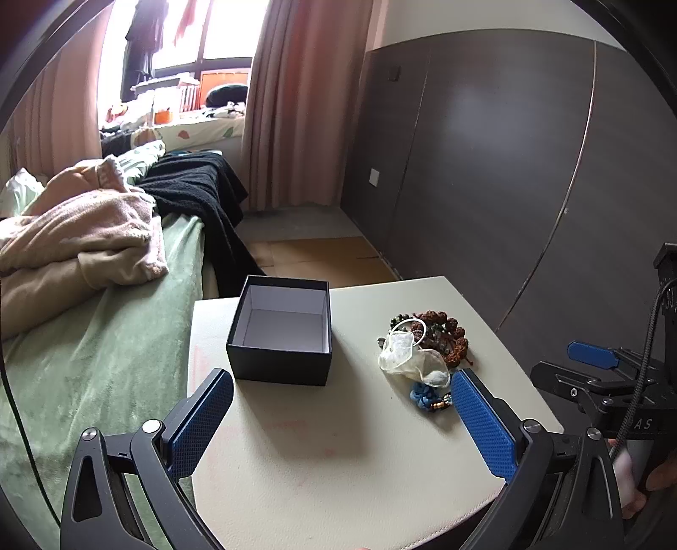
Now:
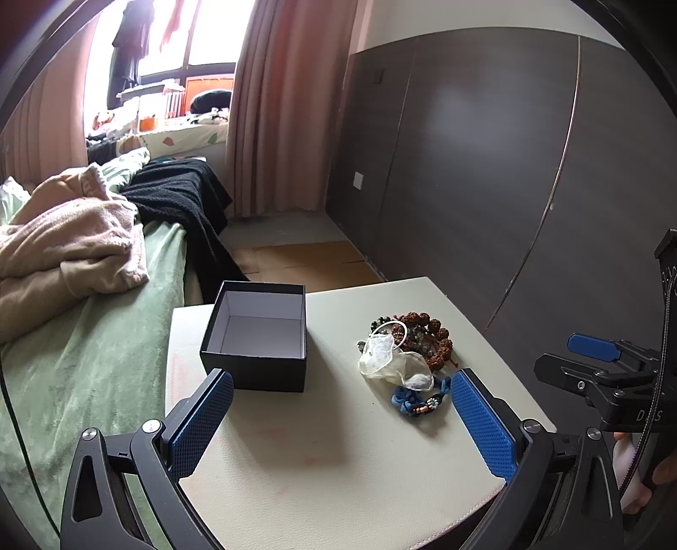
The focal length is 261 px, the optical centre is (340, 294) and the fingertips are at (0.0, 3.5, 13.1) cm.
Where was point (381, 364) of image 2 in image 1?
[401, 360]
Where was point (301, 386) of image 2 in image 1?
[323, 379]
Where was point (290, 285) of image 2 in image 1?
[314, 281]
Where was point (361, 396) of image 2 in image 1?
[381, 391]
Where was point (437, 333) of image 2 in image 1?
[453, 332]
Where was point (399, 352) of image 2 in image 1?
[418, 349]
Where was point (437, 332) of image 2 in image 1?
[454, 330]
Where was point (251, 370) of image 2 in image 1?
[275, 364]
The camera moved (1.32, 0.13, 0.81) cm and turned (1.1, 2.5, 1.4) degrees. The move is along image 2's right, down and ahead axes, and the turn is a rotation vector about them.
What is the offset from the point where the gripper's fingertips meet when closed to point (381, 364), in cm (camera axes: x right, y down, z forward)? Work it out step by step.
In image 1: (401, 360)
Lens distortion: too large to triangulate
Depth ~ 27.5 cm
Right of the camera ~ 4.5 cm
Down from the camera ~ 7.7 cm
From the fingertips = (right, down, depth) - fingertips = (4.5, 7.7, 27.5) - (0.0, 3.5, 13.1) = (4.5, 4.2, 14.4) cm
Is that point where the fingertips would close? no
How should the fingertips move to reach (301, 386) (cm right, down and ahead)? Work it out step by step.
In image 1: (323, 379)
Lens distortion: too large to triangulate
Depth ~ 25.6 cm
Right of the camera ~ -4.1 cm
Down from the camera ~ 9.5 cm
From the fingertips = (right, down, depth) - fingertips = (-4.1, 9.5, 25.6) - (0.0, 3.5, 13.1) = (-4.1, 6.0, 12.5) cm
Is that point where the fingertips would close? no
